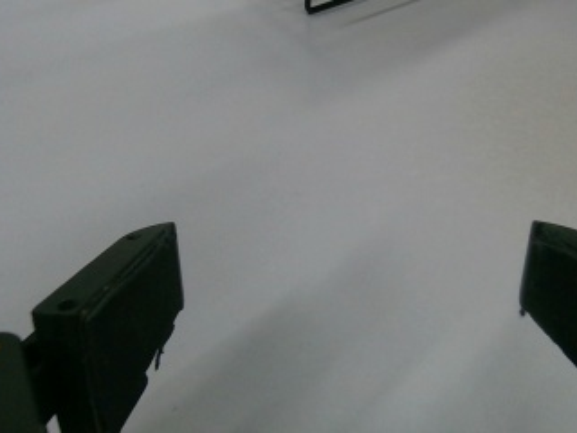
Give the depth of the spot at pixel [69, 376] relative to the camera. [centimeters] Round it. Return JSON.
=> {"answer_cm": 6}
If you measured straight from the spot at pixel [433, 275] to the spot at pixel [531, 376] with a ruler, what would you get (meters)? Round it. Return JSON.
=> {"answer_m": 0.05}
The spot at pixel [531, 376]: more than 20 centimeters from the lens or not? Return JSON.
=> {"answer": false}
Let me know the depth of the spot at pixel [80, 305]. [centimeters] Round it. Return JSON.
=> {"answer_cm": 6}
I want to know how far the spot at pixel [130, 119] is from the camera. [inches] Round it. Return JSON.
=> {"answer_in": 8}
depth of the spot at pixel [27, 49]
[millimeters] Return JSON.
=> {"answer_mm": 231}
